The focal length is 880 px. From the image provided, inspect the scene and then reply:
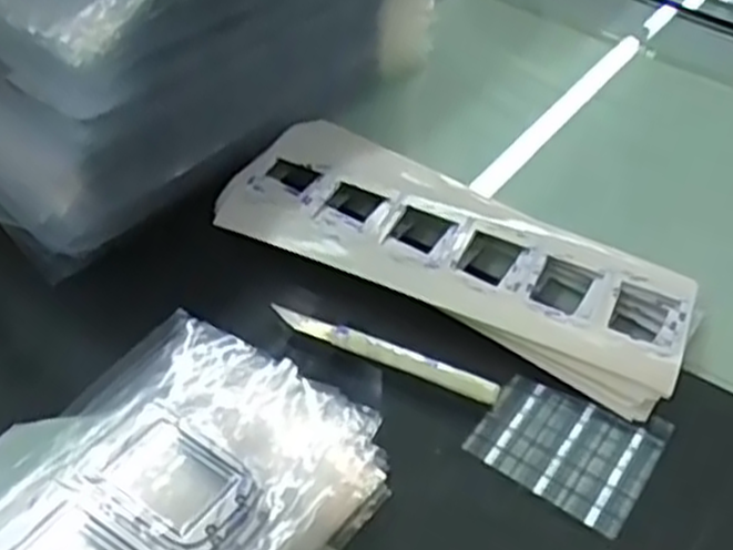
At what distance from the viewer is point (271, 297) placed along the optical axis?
1.461ft

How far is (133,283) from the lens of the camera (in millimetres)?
461

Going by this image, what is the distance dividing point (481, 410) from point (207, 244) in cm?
16.2

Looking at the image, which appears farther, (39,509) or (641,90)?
(641,90)

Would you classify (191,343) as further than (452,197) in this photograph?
No

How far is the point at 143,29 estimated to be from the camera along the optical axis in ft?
1.233

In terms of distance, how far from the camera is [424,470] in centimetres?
36.6

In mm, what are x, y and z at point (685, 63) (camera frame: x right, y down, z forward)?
(228, -151, 636)

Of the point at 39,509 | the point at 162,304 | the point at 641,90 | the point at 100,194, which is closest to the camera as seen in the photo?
the point at 39,509

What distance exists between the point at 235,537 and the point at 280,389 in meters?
0.056

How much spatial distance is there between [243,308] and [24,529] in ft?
0.659

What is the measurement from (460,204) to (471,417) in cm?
12.9

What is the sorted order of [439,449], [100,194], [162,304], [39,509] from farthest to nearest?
[162,304], [100,194], [439,449], [39,509]

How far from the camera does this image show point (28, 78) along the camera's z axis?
14.93 inches

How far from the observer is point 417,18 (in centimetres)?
58.7

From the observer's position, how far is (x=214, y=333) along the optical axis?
12.91 inches

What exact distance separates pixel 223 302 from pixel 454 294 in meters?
0.121

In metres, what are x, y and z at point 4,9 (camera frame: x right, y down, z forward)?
(-0.146, -0.107, 0.354)

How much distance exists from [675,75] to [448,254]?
28.8 centimetres

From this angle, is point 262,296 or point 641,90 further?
point 641,90

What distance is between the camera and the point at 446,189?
0.479 m

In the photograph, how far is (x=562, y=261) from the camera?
1.447ft

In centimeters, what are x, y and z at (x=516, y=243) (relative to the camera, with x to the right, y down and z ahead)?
(7.6, -1.6, 44.9)
